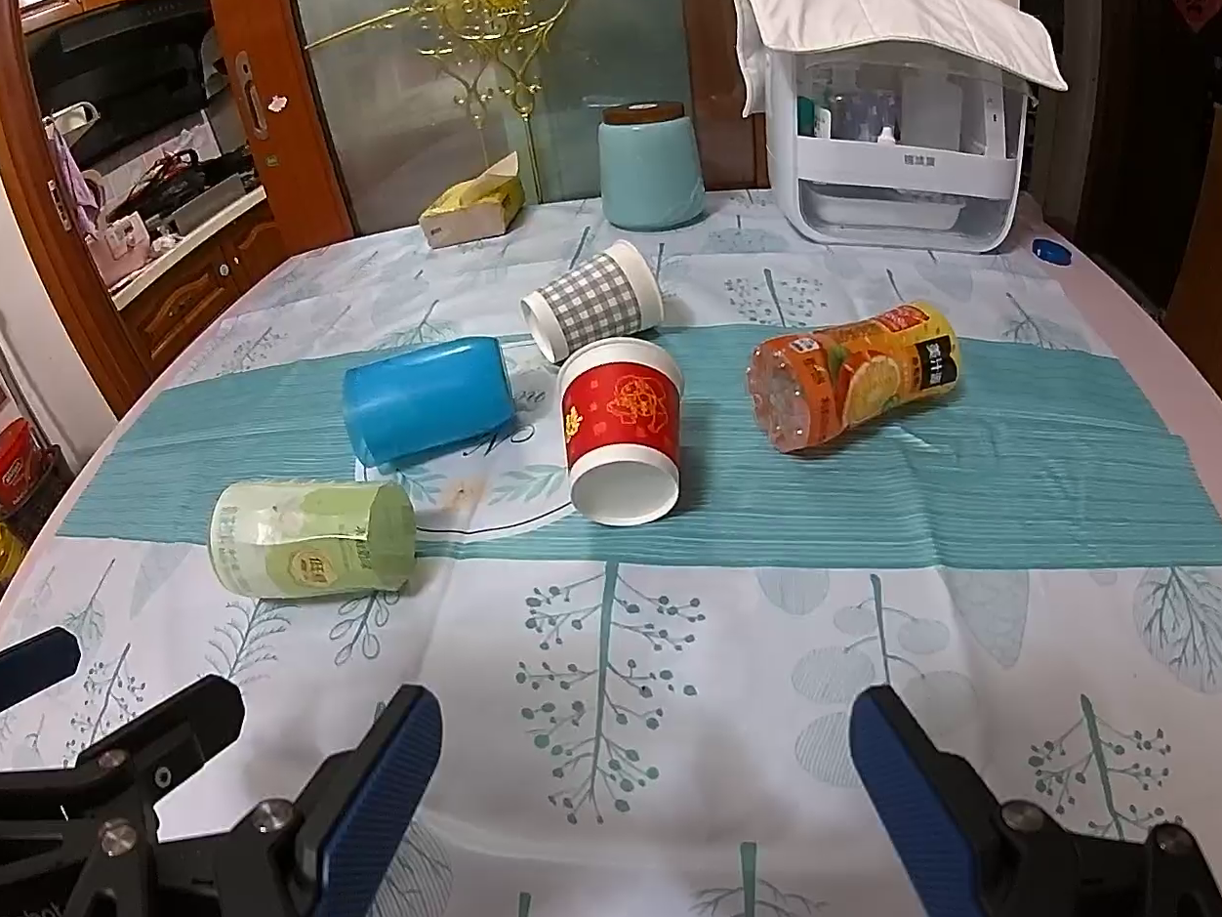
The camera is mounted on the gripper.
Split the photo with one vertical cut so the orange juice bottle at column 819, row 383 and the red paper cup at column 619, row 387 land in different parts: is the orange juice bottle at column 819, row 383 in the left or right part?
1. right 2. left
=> 1
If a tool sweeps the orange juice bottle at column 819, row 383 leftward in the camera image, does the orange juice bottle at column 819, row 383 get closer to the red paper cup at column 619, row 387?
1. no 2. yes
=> 2
